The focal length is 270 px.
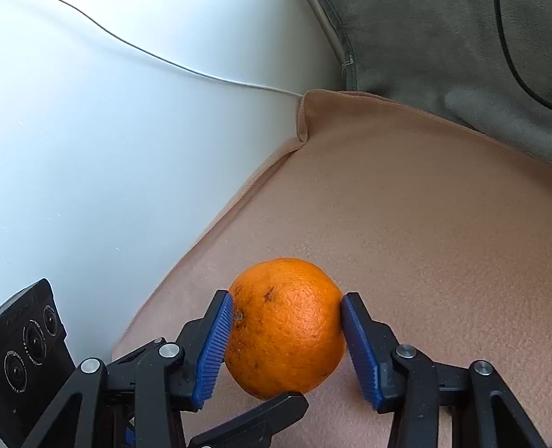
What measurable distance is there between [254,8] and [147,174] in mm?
193

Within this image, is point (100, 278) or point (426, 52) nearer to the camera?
point (426, 52)

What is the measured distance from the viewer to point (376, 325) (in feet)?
0.29

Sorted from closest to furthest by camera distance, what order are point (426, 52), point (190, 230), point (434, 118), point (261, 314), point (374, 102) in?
point (261, 314), point (426, 52), point (434, 118), point (374, 102), point (190, 230)

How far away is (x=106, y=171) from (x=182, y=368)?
0.20 meters

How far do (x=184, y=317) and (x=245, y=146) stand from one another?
0.621ft

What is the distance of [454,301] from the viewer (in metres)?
0.15

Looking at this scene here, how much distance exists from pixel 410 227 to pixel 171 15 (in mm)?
265

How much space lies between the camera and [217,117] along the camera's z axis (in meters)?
0.25

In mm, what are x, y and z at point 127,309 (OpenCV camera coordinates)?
(-178, 101, 283)

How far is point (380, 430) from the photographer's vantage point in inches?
5.08

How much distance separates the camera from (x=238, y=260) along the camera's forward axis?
0.26m

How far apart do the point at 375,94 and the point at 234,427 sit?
0.30m

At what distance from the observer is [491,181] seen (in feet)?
0.56

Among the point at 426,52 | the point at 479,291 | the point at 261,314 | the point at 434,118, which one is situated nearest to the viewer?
the point at 261,314

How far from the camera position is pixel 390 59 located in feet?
0.71

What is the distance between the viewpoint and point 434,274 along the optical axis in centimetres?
16.6

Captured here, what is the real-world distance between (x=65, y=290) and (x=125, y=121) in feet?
0.61

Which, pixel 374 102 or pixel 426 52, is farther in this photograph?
pixel 374 102

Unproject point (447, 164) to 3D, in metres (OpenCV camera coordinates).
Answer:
(0.146, -0.052, 0.199)

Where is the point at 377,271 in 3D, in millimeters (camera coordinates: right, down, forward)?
(74, 35, 190)

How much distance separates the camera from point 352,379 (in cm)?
15.8

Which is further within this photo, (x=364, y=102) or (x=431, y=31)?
(x=364, y=102)
